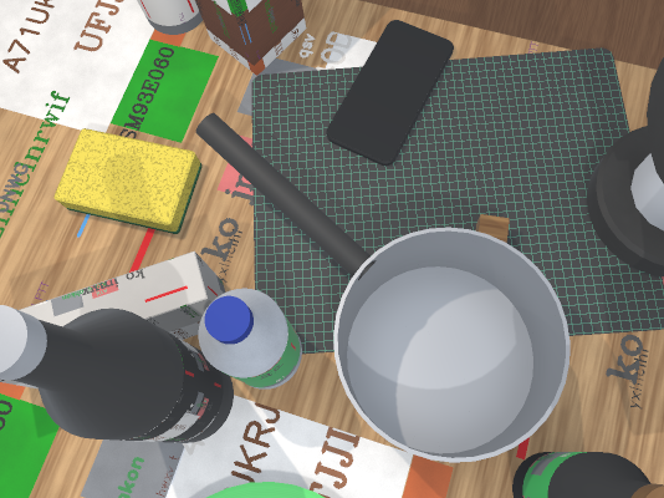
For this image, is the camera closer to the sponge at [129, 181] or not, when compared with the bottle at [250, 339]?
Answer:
No.
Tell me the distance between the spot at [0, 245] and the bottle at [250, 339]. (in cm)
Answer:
About 32.0 cm.
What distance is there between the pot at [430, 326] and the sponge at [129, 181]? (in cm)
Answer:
About 30.2 cm.
